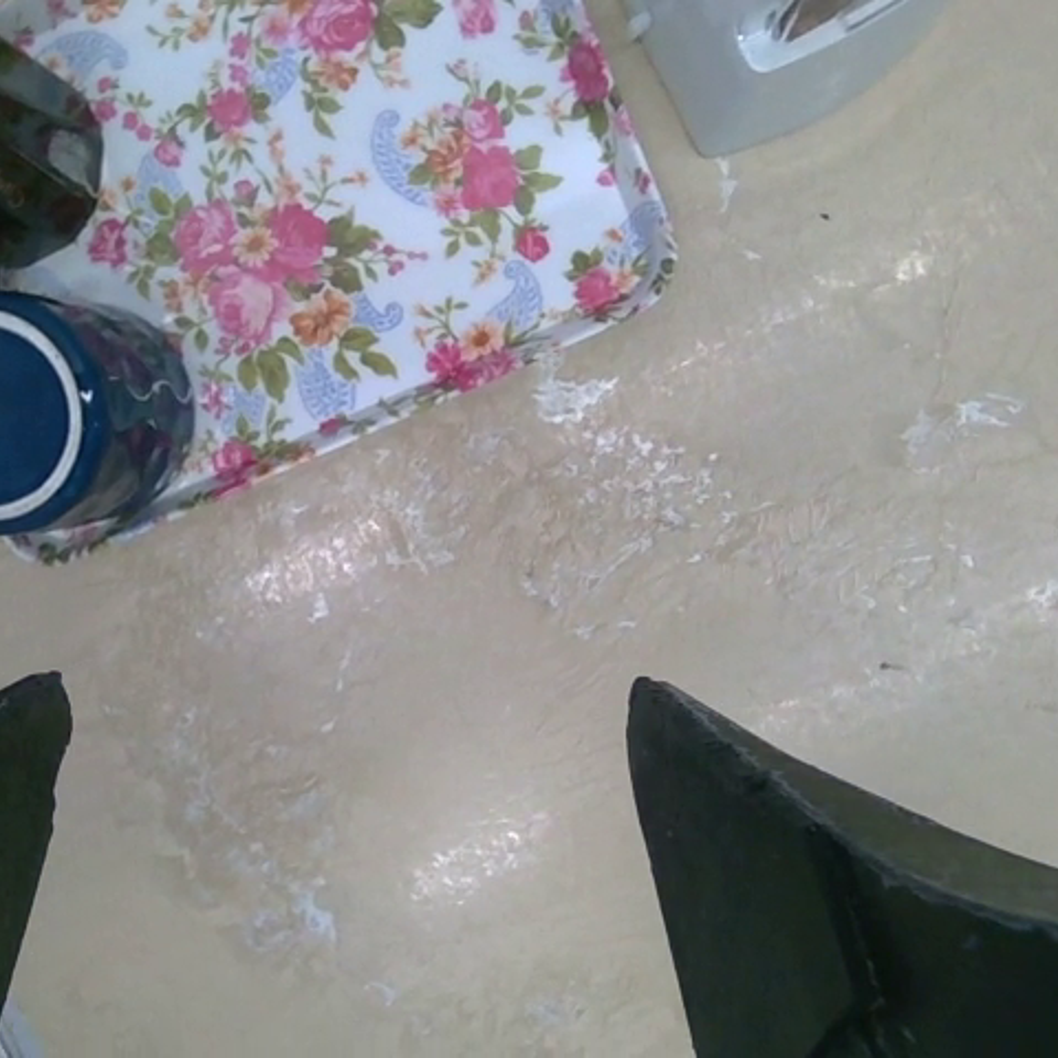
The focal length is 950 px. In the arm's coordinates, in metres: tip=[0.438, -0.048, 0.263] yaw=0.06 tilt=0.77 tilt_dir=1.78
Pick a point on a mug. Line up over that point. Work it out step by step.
Mug: at (36, 408)
Spot straight below the gripper: (459, 548)
Error right in the picture ≈ -0.136 m
Error up in the picture ≈ 0.053 m
Picture right, in the arm's axes = (cos(yaw), sin(yaw)) = (cos(0.06), sin(0.06)) = (0.998, 0.060)
Picture up, in the arm's axes = (-sin(yaw), cos(yaw)) = (-0.060, 0.998)
Move = error right · picture right + error up · picture up = -0.136 · (0.998, 0.060) + 0.053 · (-0.060, 0.998) = (-0.139, 0.045) m
Goal = tip + move = (0.438, -0.048) + (-0.139, 0.045) = (0.299, -0.003) m
Distance to move = √((-0.139)² + 0.045²) = 0.146 m
Lined up already (within 0.02 m)? 0.146 ≥ 0.02, so no
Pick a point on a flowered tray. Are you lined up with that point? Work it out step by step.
Flowered tray: at (380, 221)
Spot straight below the gripper: (459, 548)
Error right in the picture ≈ -0.033 m
Error up in the picture ≈ 0.132 m
Picture right, in the arm's axes = (cos(yaw), sin(yaw)) = (cos(0.06), sin(0.06)) = (0.998, 0.060)
Picture up, in the arm's axes = (-sin(yaw), cos(yaw)) = (-0.060, 0.998)
Move = error right · picture right + error up · picture up = -0.033 · (0.998, 0.060) + 0.132 · (-0.060, 0.998) = (-0.041, 0.130) m
Goal = tip + move = (0.438, -0.048) + (-0.041, 0.130) = (0.397, 0.082) m
Distance to move = √((-0.041)² + 0.130²) = 0.136 m
Lined up (within 0.02 m)? 0.136 ≥ 0.02, so no
